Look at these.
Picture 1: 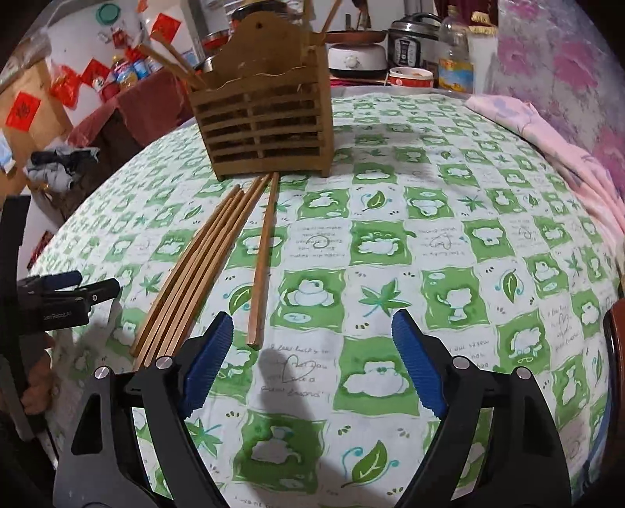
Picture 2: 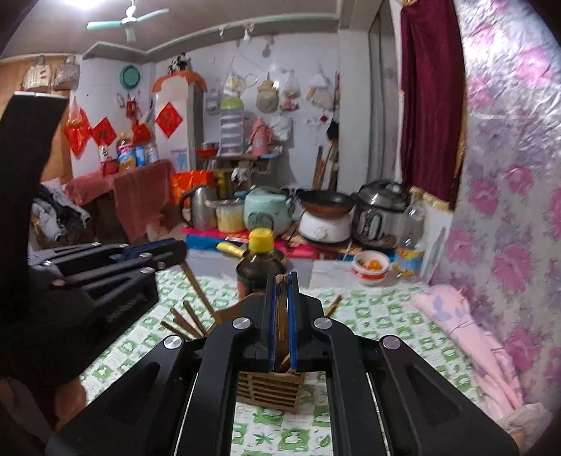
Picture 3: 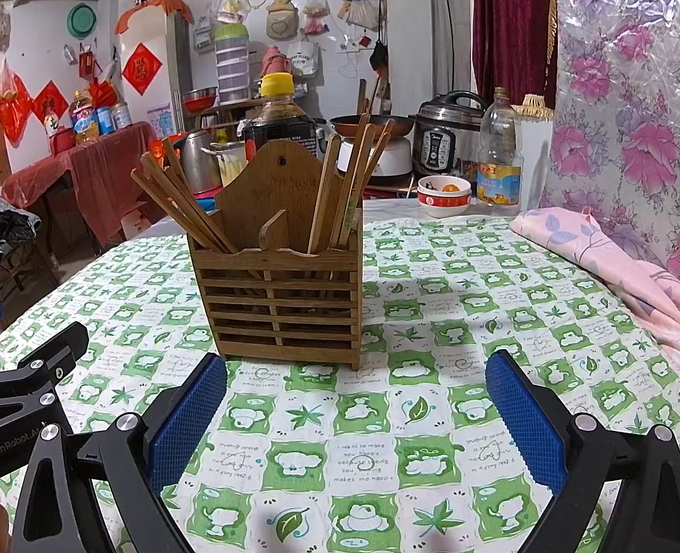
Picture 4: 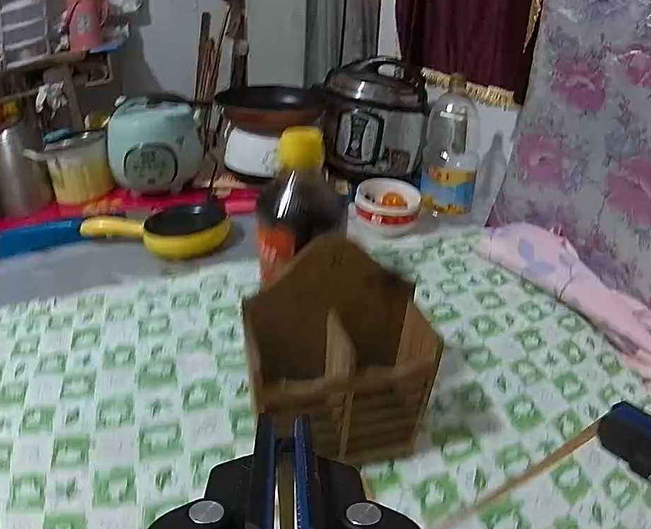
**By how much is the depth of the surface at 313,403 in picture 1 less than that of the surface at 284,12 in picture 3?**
1616 mm

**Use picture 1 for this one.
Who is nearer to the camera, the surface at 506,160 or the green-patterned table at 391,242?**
The green-patterned table at 391,242

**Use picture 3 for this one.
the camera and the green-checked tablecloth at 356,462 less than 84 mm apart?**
Nope

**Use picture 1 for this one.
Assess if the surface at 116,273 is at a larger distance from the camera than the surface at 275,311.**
Yep

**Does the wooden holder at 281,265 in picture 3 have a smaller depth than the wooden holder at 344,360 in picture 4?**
Yep

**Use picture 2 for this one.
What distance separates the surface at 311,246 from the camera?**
~929 mm

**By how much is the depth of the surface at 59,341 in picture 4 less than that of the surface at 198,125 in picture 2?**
1768 mm

